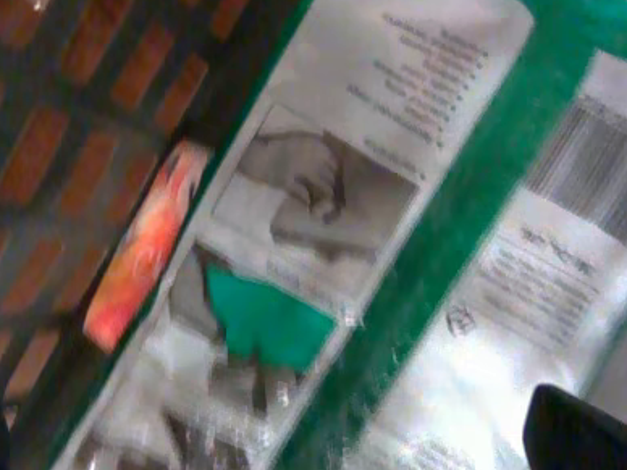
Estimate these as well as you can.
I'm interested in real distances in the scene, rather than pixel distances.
**What distance is there between the spot at pixel (65, 417) and the spot at pixel (39, 163)?**
3.8 in

**does the camera sit more than 4 in from the spot at pixel (10, 285)**
Yes

**Is it the spot at pixel (39, 163) or the spot at pixel (65, 417) that's farther from the camera?**
The spot at pixel (65, 417)

**What is the depth separation between the spot at pixel (97, 115) and the spot at pixel (41, 375), the farther of the two?**
1.5 in

